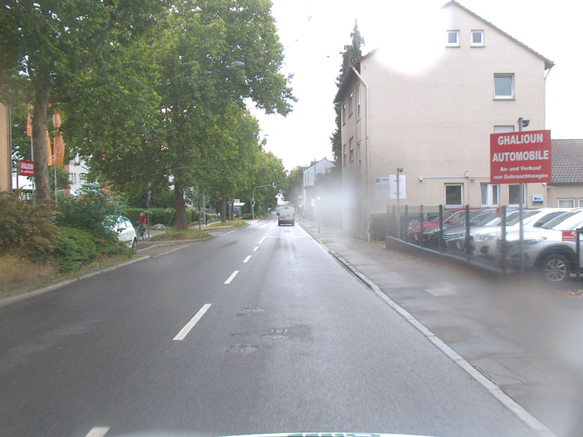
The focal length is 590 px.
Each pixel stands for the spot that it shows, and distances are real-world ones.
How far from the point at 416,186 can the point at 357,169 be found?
4153mm

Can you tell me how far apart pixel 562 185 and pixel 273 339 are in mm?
32006

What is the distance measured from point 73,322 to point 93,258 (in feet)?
27.1

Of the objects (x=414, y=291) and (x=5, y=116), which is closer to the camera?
(x=414, y=291)

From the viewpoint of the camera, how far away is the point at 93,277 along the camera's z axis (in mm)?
14365

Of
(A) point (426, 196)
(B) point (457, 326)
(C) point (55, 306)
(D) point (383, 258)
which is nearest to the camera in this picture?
(B) point (457, 326)

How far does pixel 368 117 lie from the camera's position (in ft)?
108

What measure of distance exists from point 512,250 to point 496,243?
2.83 ft

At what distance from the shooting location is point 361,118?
33.1 meters

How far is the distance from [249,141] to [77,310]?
51.7m

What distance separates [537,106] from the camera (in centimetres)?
3306

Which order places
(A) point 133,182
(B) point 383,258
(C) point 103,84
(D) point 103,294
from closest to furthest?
(D) point 103,294 < (C) point 103,84 < (B) point 383,258 < (A) point 133,182

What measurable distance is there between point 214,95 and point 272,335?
2736 centimetres

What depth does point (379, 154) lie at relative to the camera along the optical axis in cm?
3303

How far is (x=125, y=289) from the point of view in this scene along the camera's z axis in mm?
12368

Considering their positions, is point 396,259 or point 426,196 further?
point 426,196

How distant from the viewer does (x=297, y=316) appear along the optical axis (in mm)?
9066

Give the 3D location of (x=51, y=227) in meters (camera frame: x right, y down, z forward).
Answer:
(-5.24, 0.19, 12.93)

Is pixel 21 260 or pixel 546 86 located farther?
pixel 546 86

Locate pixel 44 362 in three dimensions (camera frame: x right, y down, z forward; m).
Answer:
(-2.60, 1.44, 6.26)

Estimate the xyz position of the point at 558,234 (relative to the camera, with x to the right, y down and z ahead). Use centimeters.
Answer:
(579, 34, 1267)

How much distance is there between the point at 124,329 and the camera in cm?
800

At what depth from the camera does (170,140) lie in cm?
3264
